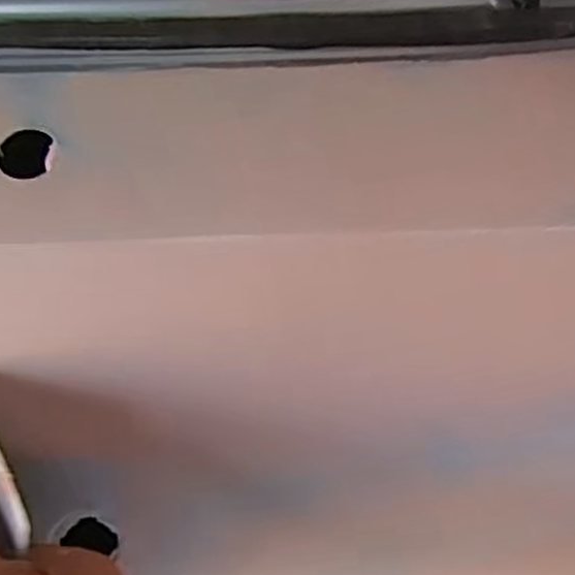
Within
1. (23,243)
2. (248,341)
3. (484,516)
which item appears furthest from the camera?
(484,516)

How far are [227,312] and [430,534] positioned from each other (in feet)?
0.528

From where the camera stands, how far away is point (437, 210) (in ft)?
1.204

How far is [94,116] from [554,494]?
0.308m

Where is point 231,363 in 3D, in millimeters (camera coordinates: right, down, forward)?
(-27, 36, 376)

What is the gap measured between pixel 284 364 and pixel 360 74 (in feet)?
0.494

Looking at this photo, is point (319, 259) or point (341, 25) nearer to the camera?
point (319, 259)

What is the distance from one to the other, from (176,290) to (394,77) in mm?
154

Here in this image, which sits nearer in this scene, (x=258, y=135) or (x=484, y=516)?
(x=258, y=135)

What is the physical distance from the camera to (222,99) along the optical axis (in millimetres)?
373

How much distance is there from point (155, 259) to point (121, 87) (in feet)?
0.287

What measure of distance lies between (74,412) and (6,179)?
0.366 ft

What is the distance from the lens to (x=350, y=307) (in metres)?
0.375

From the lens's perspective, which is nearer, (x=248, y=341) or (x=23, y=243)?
(x=23, y=243)

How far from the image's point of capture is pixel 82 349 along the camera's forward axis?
1.186 feet

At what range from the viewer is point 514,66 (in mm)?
400

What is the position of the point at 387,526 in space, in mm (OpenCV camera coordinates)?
(52, 122, 402)

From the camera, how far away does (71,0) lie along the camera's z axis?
1.266 feet

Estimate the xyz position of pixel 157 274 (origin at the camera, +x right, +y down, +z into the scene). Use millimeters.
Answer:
(-59, -6, 353)

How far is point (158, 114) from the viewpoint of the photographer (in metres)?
0.366

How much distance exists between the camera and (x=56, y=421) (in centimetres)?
36.6

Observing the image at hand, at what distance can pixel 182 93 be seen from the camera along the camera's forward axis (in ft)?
1.221

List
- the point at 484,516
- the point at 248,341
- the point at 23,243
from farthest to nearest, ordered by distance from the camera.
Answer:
the point at 484,516 → the point at 248,341 → the point at 23,243
